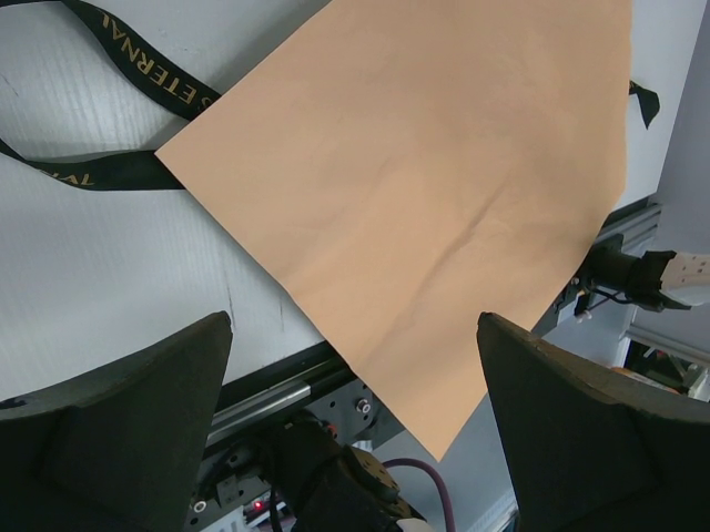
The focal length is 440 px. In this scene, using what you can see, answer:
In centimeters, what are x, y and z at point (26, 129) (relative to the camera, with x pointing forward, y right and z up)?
(21.6, -16.1, 6.9)

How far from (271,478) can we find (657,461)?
1.119 ft

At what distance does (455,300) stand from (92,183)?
37.4cm

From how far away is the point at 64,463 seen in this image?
0.067m

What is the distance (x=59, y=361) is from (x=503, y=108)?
43.5 cm

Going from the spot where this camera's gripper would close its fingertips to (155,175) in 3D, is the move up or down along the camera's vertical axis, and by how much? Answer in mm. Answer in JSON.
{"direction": "up", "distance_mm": 73}

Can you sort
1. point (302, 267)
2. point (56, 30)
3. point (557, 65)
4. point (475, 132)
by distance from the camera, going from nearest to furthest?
point (56, 30), point (302, 267), point (475, 132), point (557, 65)

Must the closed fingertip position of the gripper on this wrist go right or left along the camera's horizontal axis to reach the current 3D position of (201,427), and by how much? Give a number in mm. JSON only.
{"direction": "left", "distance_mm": 42}

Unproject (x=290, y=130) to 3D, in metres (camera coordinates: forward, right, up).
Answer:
(0.295, -0.044, 0.094)

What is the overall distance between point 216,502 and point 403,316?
9.11 inches

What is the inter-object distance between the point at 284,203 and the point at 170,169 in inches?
3.14

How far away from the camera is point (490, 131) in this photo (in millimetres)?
449

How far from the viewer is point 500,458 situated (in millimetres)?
735

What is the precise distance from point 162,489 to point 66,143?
7.96 inches

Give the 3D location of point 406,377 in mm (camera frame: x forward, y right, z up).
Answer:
(476, 54, -114)

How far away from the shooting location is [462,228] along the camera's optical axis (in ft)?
1.543

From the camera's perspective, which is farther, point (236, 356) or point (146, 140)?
point (236, 356)

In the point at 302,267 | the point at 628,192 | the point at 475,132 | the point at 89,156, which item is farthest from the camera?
the point at 628,192

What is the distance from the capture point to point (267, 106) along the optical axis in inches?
11.03

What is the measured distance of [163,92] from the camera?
0.245 meters

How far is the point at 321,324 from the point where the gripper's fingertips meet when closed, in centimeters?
22.1

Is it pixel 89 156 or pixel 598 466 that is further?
pixel 89 156

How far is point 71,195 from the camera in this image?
0.235m

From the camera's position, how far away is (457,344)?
52.5 cm

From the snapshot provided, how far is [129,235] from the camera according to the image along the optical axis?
0.260m

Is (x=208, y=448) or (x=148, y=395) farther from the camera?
(x=208, y=448)

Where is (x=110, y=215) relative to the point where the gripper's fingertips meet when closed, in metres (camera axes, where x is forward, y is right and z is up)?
(0.101, -0.138, 0.049)
